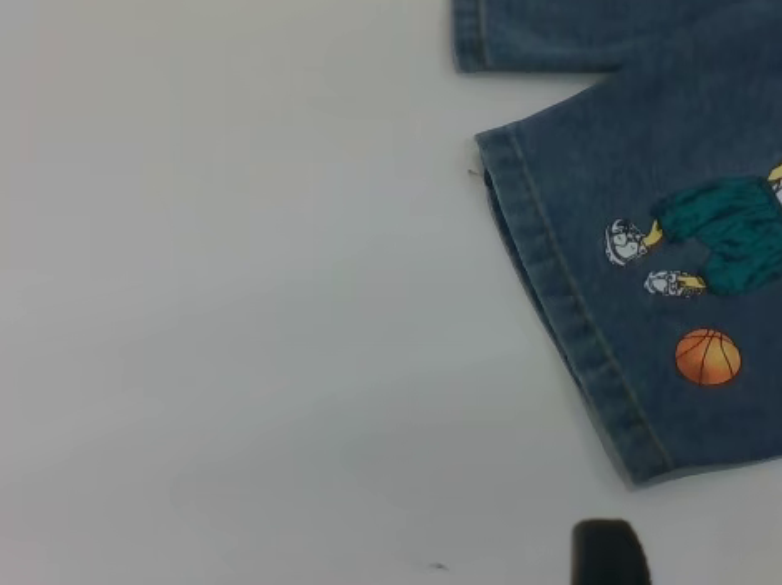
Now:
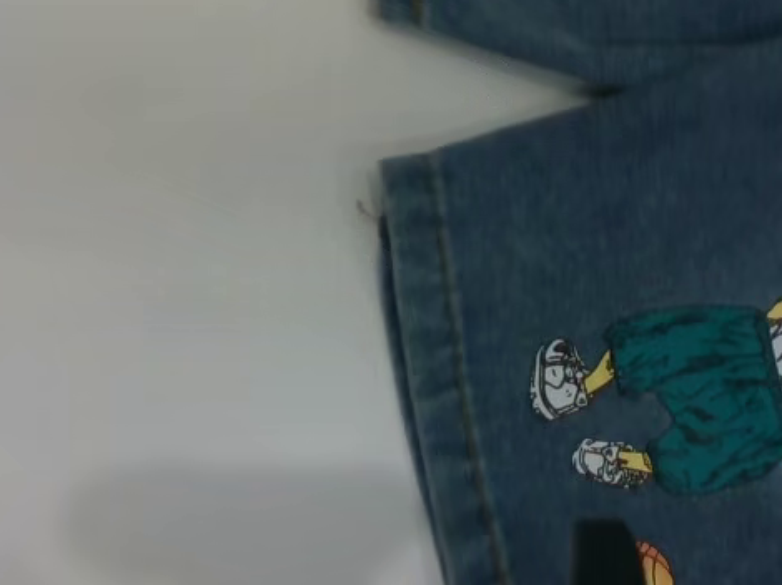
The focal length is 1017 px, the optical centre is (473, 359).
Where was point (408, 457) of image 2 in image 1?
[529, 306]
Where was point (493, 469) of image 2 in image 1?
[588, 300]
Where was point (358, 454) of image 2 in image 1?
[494, 310]
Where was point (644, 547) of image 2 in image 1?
[711, 332]
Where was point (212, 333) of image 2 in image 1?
[387, 258]
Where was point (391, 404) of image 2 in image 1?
[511, 278]
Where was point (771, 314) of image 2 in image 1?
[770, 178]
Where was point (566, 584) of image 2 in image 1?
[657, 361]
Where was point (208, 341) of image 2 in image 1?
[386, 263]
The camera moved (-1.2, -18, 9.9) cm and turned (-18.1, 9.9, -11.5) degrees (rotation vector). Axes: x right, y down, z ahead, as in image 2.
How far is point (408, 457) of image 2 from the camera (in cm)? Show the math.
Match in image 1: (529, 306)
Lens distortion: small
With the camera's turn undone = (529, 306) rotated by (18.1, -9.9, 11.5) degrees = (394, -38)
Parallax in y = -38 − 457 = -495 px
Pixels from centre = -38 − 359 = -397 px
Depth = (focal length × move down − pixels from centre × move ahead) / parallax = (1017 × (-18) − (-397) × 9.9) / (-495) = (-18306 − (-3930.3)) / (-495) = -14375.7 / (-495) = 29.0 cm
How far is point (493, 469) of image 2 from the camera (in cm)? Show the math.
Match in image 1: (588, 300)
Lens distortion: small
With the camera's turn undone = (588, 300) rotated by (18.1, -9.9, 11.5) degrees = (457, -29)
Parallax in y = -29 − 469 = -498 px
Pixels from centre = -29 − 359 = -388 px
Depth = (focal length × move down − pixels from centre × move ahead) / parallax = (1017 × (-18) − (-388) × 9.9) / (-498) = (-18306 − (-3841.2)) / (-498) = -14464.8 / (-498) = 29.0 cm
